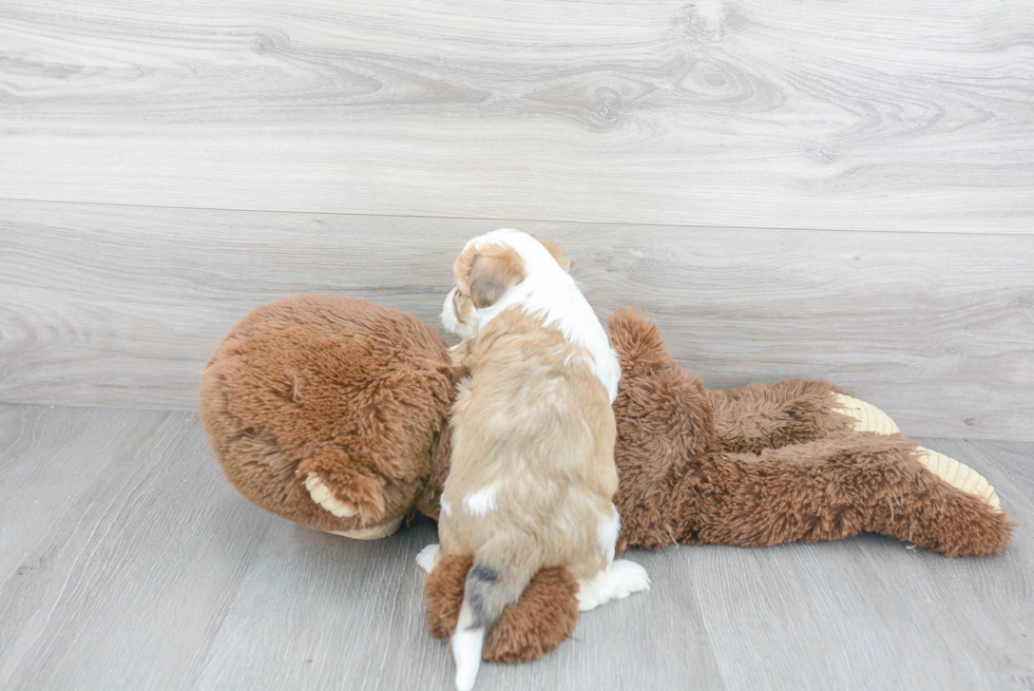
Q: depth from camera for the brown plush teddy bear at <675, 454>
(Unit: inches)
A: About 23.8 in.
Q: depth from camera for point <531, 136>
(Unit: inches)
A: About 25.5 in.
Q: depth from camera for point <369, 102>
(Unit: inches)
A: About 25.2 in.
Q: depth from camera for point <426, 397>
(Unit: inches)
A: About 21.8 in.
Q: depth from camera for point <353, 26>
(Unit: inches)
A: About 24.7 in.
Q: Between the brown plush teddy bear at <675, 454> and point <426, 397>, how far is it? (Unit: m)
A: Best guess: 0.183 m.
